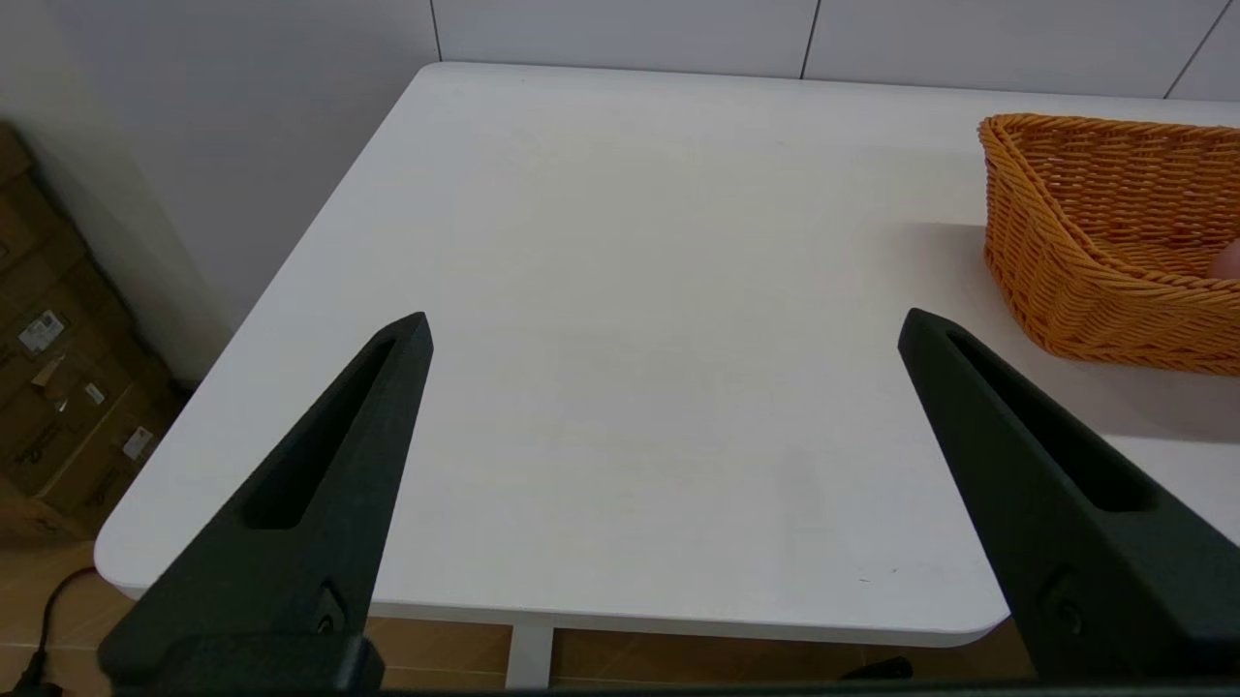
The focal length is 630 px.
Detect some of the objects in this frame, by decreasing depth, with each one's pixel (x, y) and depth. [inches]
- brown cardboard box: [77, 500]; 37.3 in
- brown cardboard box: [81, 305]; 36.4 in
- brown cardboard box: [50, 416]; 35.0 in
- brown cardboard box: [37, 273]; 33.4 in
- brown cardboard box: [23, 410]; 33.3 in
- brown cardboard box: [27, 218]; 32.6 in
- brown wicker basket: [1103, 237]; 18.3 in

